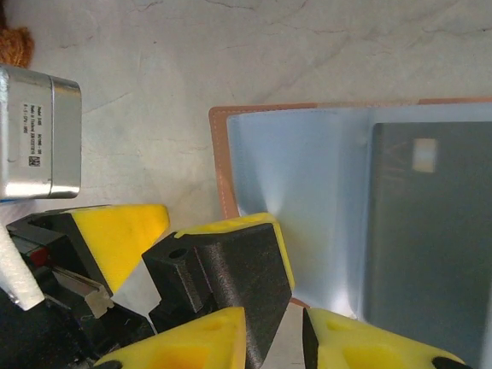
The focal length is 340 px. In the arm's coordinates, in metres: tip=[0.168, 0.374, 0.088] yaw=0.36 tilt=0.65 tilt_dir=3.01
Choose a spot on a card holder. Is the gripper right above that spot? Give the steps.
Card holder: at (299, 163)
Where the gripper would land: (358, 257)
Offset right in the picture ≈ -0.028 m
Offset up in the picture ≈ 0.040 m
Picture right, in the arm's axes = (cos(yaw), sin(yaw)) = (cos(0.36), sin(0.36)) = (0.936, 0.352)
Picture up, in the arm's axes = (-sin(yaw), cos(yaw)) = (-0.352, 0.936)
Move = offset right · picture right + offset up · picture up = -0.028 · (0.936, 0.352) + 0.040 · (-0.352, 0.936) = (-0.040, 0.028) m
New position = tip + move = (0.168, 0.374) + (-0.040, 0.028) = (0.128, 0.402) m
Distance to move = √((-0.040)² + 0.028²) = 0.049 m
Lined up (within 0.02 m)? 0.049 ≥ 0.02, so no
